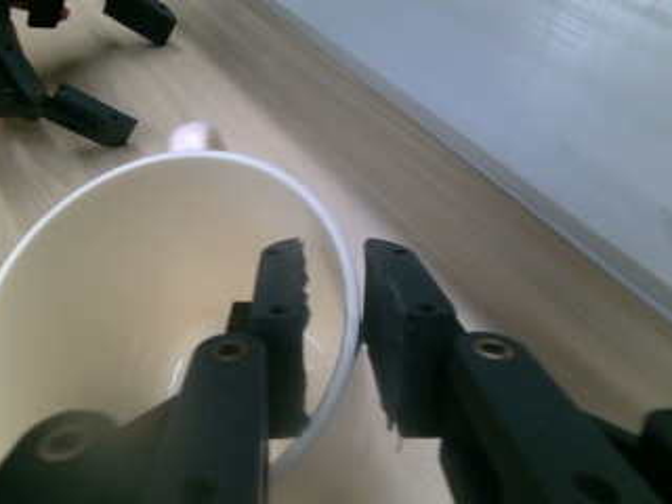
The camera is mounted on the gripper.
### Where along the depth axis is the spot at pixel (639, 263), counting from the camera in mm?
About 167 millimeters from the camera.

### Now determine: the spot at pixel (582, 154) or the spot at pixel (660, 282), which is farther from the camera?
The spot at pixel (582, 154) is deeper.

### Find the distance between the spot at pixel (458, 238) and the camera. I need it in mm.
About 196 millimeters from the camera.

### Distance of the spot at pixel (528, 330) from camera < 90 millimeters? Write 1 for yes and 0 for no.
0

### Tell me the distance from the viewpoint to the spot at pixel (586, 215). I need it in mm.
Approximately 178 millimeters.

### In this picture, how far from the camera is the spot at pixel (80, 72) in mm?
Around 279 millimeters.

